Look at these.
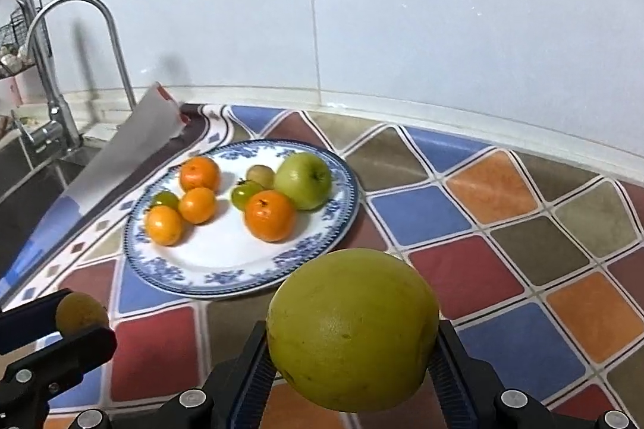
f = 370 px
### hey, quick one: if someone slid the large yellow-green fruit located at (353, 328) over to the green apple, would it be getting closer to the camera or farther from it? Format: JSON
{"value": "farther"}

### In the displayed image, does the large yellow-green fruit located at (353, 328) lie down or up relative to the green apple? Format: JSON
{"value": "down"}

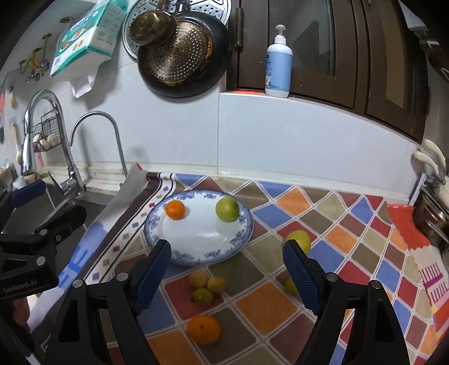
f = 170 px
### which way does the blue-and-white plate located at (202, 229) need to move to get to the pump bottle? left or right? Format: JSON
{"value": "right"}

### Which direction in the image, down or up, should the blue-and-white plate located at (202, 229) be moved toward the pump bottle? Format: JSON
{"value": "up"}

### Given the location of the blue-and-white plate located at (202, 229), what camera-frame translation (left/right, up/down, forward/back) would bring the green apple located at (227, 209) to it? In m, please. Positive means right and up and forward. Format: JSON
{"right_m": -0.049, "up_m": -0.041, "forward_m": 0.000}

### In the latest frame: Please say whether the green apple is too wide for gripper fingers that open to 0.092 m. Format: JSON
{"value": false}

